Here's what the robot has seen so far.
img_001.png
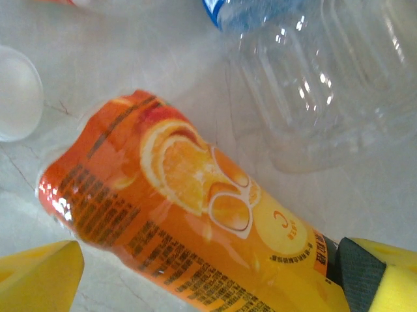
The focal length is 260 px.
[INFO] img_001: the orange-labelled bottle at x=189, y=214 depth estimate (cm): 7.7
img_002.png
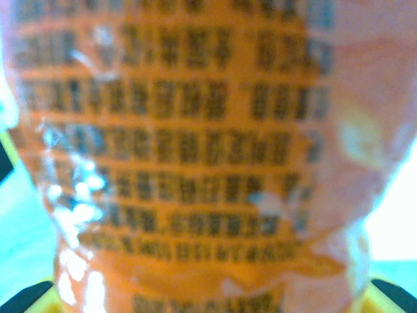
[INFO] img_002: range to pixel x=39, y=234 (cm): 39.8
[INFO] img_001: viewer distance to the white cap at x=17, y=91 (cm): 11.3
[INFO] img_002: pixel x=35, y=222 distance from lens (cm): 40.6
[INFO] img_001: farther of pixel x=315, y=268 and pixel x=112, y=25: pixel x=112, y=25
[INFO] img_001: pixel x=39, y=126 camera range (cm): 13.7
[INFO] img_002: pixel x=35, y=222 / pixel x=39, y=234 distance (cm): 2.1
